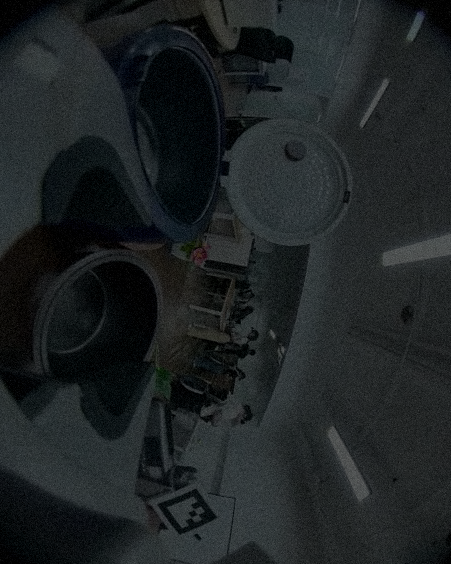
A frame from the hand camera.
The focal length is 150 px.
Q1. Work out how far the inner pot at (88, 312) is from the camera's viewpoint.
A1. 0.239 m

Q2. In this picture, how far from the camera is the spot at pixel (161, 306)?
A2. 0.281 m

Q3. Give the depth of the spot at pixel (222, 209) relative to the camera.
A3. 2.900 m

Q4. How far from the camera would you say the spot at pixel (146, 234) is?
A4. 0.138 m

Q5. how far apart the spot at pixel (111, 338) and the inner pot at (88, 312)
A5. 0.072 m

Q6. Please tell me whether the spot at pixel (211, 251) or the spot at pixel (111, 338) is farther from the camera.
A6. The spot at pixel (211, 251)

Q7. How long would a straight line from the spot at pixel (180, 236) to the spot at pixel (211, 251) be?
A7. 2.764 m

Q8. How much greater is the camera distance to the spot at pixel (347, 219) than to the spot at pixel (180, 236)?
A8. 2.366 m

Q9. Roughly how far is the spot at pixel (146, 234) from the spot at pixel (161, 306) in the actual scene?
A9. 0.179 m

